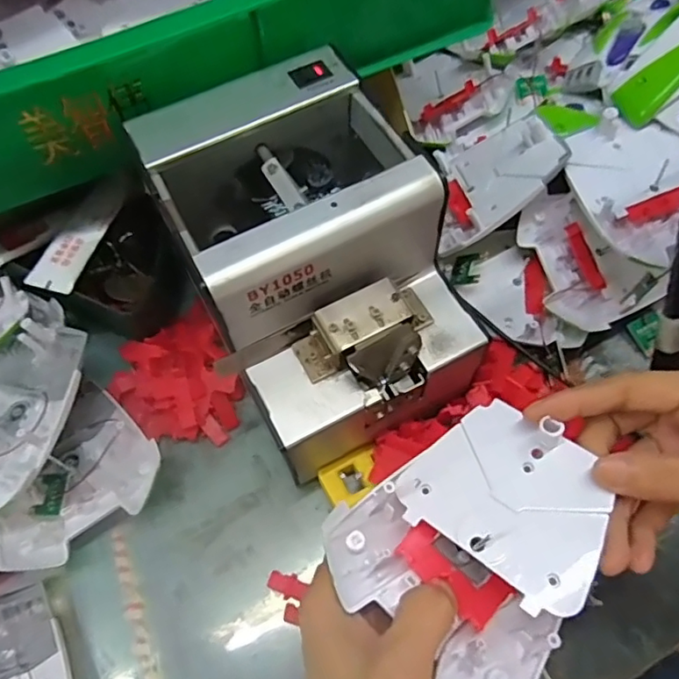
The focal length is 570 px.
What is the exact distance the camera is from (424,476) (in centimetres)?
25.1

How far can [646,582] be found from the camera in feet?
1.028

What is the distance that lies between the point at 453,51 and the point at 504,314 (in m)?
0.256

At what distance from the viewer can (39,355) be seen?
34.4 centimetres

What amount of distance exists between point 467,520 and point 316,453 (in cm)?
11.6

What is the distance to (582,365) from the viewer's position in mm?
377

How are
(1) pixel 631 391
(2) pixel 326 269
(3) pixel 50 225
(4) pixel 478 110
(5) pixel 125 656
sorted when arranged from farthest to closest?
(4) pixel 478 110 → (3) pixel 50 225 → (5) pixel 125 656 → (2) pixel 326 269 → (1) pixel 631 391

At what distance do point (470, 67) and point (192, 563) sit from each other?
0.429 metres

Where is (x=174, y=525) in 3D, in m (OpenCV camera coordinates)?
(-0.099, 0.111, 0.337)

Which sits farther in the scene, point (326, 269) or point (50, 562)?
point (50, 562)

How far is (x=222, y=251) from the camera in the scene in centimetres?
24.9

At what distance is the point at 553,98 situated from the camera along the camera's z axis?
424 millimetres

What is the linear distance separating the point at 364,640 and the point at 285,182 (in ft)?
0.695

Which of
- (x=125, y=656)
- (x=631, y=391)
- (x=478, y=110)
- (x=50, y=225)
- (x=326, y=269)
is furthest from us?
(x=478, y=110)

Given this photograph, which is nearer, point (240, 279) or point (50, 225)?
point (240, 279)

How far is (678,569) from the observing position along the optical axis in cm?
31.9

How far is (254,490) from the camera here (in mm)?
348

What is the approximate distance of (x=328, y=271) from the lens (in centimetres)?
27.3

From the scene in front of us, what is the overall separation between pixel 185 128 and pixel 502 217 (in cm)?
20.1

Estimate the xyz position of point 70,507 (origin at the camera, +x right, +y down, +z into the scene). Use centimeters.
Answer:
(-15.5, 9.7, 32.6)

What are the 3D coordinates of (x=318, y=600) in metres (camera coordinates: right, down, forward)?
(-0.008, 0.107, 0.231)

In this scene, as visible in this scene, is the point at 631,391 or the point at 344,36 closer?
the point at 631,391

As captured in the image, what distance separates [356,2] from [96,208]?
214 mm
